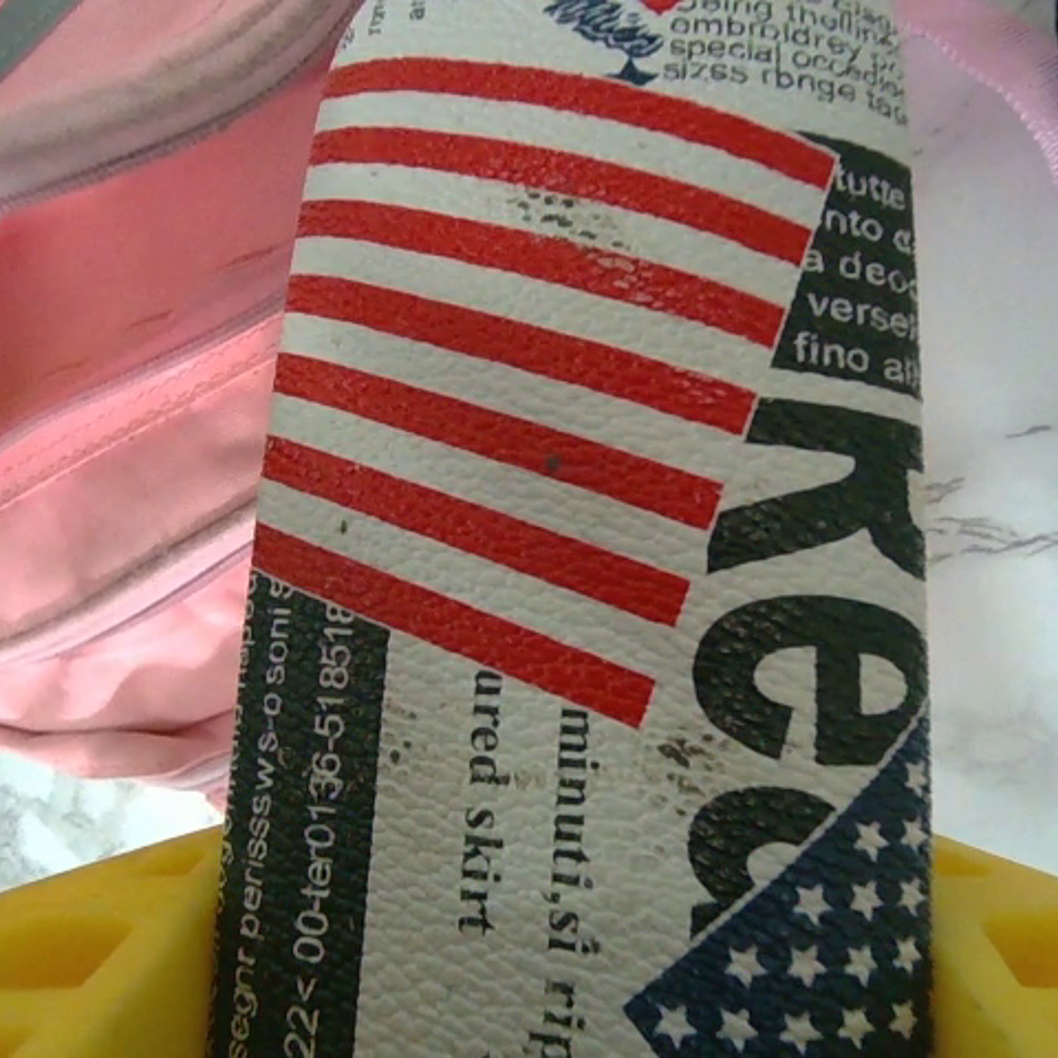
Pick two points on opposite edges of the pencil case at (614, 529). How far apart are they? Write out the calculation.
Actual size ≈ 5.4 cm
Endpoints: (256, 529), (922, 529)
Size in pixels = 922 - 256 = 666 px
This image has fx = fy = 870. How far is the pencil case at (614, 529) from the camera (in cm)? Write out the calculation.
Depth = focal length · actual size / size in pixels = 870 · 5.4 / 666 = 7.1 cm
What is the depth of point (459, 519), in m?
0.070
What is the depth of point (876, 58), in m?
0.076
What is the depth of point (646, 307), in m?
0.070
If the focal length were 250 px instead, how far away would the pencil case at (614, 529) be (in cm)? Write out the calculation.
Depth = focal length · actual size / size in pixels = 250 · 5.4 / 666 = 2.0 cm
